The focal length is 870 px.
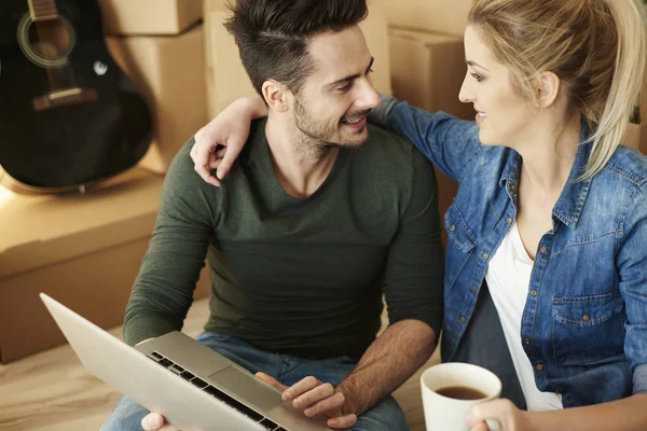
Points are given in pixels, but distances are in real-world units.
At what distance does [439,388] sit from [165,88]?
159cm

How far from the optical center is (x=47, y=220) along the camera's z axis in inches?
86.9

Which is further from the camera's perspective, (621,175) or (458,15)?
(458,15)

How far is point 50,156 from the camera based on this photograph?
2.26 metres

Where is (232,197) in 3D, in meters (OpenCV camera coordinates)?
(-0.16, -0.03, 1.54)

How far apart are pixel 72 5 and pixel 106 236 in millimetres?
624

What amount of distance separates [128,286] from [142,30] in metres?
0.70

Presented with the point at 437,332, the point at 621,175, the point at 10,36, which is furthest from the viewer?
the point at 10,36

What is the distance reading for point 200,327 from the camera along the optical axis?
2.32 m

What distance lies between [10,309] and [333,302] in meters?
0.97

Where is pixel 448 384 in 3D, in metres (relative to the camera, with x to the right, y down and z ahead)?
(0.15, 0.20, 1.04)

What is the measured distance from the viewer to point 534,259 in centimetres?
137

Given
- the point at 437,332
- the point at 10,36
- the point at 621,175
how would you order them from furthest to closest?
the point at 10,36
the point at 437,332
the point at 621,175

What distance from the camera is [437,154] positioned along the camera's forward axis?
154 cm

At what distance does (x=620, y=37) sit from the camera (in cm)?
124

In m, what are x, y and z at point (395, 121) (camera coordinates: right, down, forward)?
(0.13, -0.18, 1.62)

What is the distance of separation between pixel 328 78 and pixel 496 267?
16.5 inches

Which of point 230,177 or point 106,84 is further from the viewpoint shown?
point 106,84

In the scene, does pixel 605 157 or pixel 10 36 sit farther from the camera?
pixel 10 36

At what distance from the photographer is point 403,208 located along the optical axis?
154 cm

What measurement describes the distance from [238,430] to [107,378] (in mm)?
277

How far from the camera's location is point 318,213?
1.54 m

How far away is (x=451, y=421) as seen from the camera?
97 cm
